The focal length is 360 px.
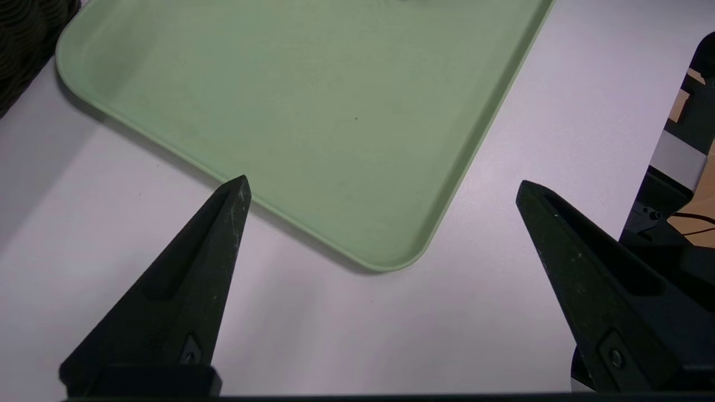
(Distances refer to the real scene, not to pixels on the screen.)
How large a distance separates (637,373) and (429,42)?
0.259 m

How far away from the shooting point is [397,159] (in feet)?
0.851

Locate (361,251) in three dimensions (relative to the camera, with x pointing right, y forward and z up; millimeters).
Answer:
(3, 246, -33)

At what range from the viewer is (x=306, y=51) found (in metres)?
0.259

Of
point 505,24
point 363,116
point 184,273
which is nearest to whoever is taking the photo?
point 184,273

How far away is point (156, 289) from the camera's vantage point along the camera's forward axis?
77mm

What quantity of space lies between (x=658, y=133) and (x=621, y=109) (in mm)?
40

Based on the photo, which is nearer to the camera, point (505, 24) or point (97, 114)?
point (97, 114)

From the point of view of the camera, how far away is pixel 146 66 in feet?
0.788

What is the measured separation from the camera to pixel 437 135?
0.876ft

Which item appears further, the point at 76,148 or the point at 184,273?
the point at 76,148

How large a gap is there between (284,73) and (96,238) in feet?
0.534

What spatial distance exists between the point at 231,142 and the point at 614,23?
0.338 metres

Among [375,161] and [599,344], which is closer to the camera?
[599,344]

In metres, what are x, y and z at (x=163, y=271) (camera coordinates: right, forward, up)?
(-0.043, 0.080, -0.015)

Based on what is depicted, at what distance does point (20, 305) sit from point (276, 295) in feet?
0.491

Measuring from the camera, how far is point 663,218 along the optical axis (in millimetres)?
419

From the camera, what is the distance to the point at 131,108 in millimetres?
235

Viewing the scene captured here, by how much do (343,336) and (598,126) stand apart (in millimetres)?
264

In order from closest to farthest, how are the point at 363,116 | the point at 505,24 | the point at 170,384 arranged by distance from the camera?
the point at 170,384 < the point at 363,116 < the point at 505,24

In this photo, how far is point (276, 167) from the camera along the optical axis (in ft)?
0.804

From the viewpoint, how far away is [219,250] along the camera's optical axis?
94mm

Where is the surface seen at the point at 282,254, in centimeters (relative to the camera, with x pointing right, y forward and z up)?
(-5.0, 24.1, -3.4)
